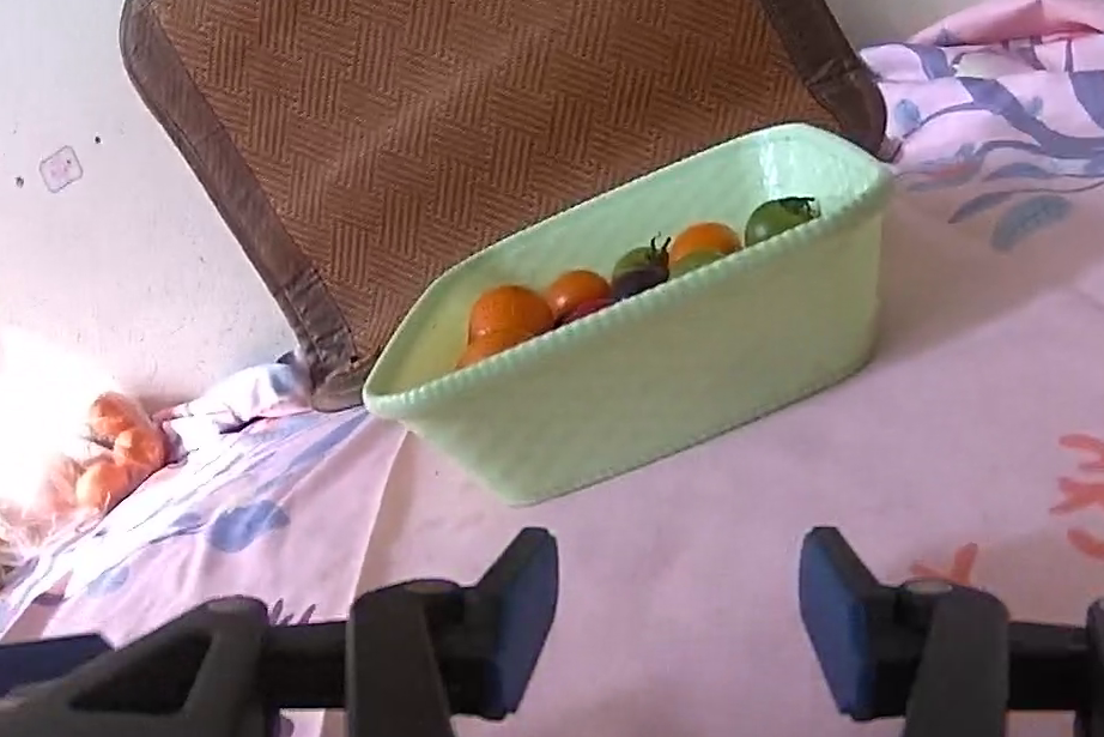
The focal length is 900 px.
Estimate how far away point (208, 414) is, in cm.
54.4
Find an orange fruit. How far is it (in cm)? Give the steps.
Position in the image: (511, 307)
Edge pixels: (471, 314), (551, 310)
Apparent size = sqrt((551 - 471)**2 + (314 - 310)**2) = 80 px
Real size ~ 3.0 cm
Depth = focal length * real size / apparent size = 900 * 3.0 / 80 = 33.8 cm
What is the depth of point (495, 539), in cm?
26.1
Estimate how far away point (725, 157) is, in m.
0.385
